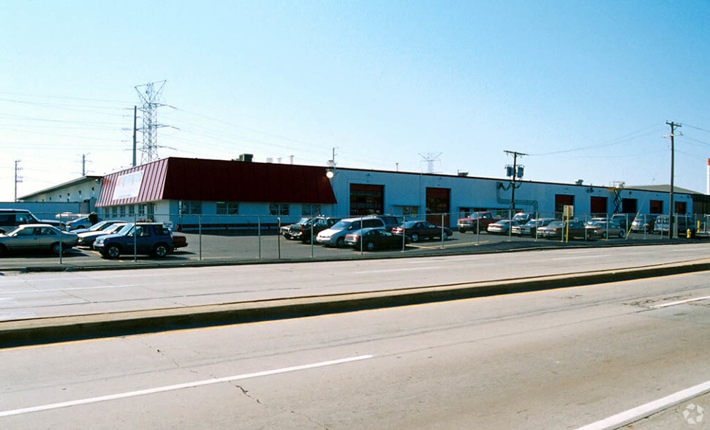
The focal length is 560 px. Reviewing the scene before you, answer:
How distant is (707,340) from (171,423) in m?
7.35

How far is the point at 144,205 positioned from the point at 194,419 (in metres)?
46.2

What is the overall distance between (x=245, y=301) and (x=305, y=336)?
285cm

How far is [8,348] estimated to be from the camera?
7.32 metres

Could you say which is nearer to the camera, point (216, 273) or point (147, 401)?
point (147, 401)

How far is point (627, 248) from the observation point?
35.0 meters

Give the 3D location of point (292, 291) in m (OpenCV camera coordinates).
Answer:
(-1.46, 1.77, 12.94)

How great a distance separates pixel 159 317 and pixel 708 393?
23.8ft

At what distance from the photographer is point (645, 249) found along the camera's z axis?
3394 centimetres

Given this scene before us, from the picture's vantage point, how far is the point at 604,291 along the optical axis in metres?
13.1

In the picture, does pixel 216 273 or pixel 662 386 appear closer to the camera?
pixel 662 386

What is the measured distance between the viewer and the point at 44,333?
7.72 meters

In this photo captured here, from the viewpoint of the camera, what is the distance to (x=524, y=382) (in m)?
5.95

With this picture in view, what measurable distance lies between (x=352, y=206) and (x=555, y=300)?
41819mm

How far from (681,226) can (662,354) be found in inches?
1847

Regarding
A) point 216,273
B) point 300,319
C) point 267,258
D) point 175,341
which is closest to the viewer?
point 175,341

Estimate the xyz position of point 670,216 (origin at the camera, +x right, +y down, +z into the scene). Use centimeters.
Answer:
(2652, 9, 4678)

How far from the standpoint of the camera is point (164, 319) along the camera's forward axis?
342 inches

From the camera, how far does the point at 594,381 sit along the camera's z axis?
19.6ft

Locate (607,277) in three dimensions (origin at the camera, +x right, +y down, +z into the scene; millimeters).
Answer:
(6858, 1700, 15148)

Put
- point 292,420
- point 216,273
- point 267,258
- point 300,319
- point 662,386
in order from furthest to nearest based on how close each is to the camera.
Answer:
1. point 267,258
2. point 216,273
3. point 300,319
4. point 662,386
5. point 292,420

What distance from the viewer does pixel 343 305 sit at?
34.1 ft

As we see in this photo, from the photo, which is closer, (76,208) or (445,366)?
(445,366)
